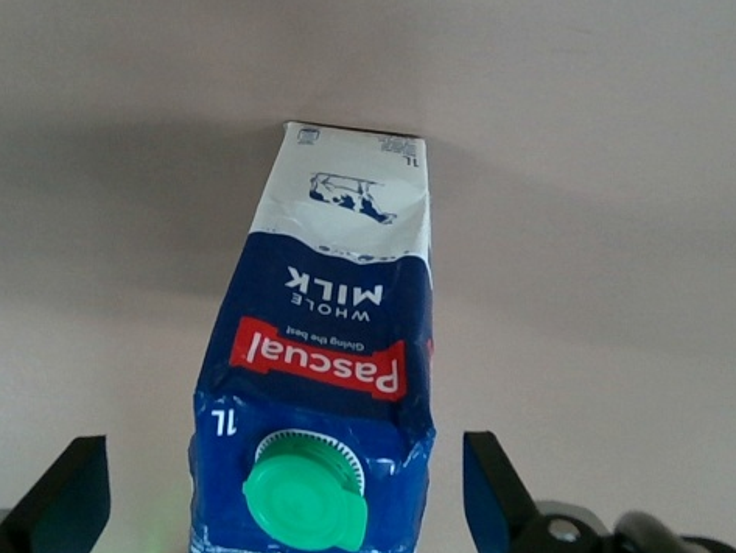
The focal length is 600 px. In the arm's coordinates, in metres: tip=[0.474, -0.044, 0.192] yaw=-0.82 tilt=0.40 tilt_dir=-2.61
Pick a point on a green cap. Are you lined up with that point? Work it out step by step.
Green cap: at (302, 486)
Where the gripper would land: (286, 443)
Offset right in the image ≈ 0.006 m
Offset up in the image ≈ -0.004 m
Image right, in the arm's axes = (cos(yaw), sin(yaw)) = (cos(-0.82), sin(-0.82)) = (0.682, -0.731)
Image up, in the arm's axes = (-sin(yaw), cos(yaw)) = (0.731, 0.682)
Move = offset right × image right + offset up × image up = 0.006 × (0.682, -0.731) + (-0.004) × (0.731, 0.682) = (0.001, -0.007) m
Goal = tip + move = (0.474, -0.044) + (0.001, -0.007) = (0.475, -0.051) m
Distance to move = √(0.001² + (-0.007)²) = 0.007 m
Lined up (within 0.02 m)? 0.007 < 0.02, so yes
